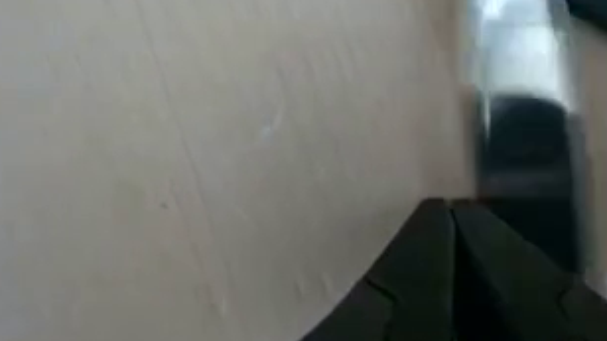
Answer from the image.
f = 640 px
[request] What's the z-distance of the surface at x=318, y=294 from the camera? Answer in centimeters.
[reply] That's 10.8 cm.
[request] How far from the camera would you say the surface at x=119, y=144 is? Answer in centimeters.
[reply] 10.7 cm, roughly.
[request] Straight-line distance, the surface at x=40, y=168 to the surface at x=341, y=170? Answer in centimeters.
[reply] It's about 4.8 cm.
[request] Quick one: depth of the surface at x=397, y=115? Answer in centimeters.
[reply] That's 10.2 cm.
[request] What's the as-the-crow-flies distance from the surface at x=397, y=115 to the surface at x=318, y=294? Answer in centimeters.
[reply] Just about 3.2 cm.
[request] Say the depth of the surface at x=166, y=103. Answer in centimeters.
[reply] It's 10.5 cm away.
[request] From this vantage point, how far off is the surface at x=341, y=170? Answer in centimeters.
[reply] Maybe 10.4 cm.
